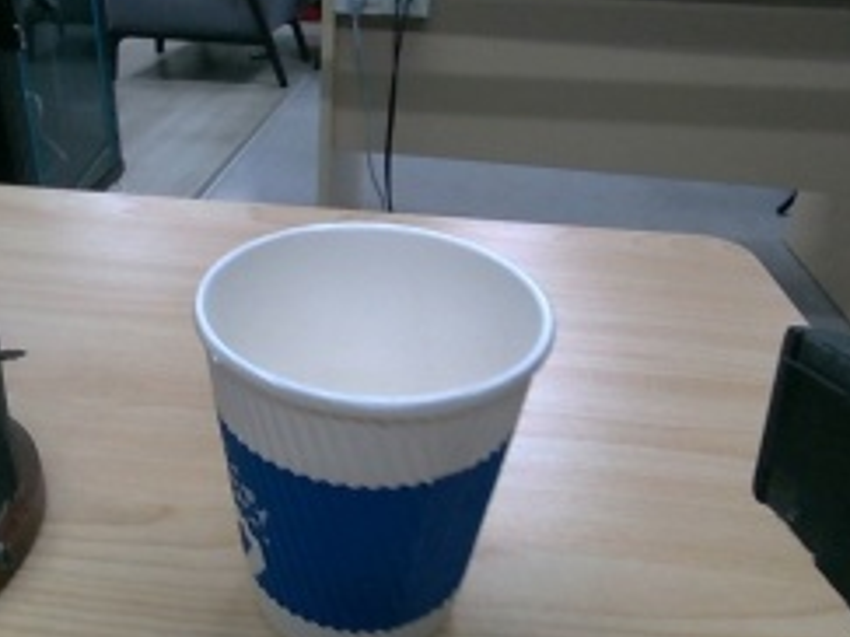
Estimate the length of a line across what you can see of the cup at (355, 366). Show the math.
Real size ≈ 10.3 cm
Opposite edges: (264, 605), (408, 229)
Size in the image = √((408 - 264)² + (605 - 229)²) = 403 px
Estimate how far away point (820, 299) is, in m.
1.715
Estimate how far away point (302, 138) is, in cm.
265.2
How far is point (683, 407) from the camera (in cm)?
28.9
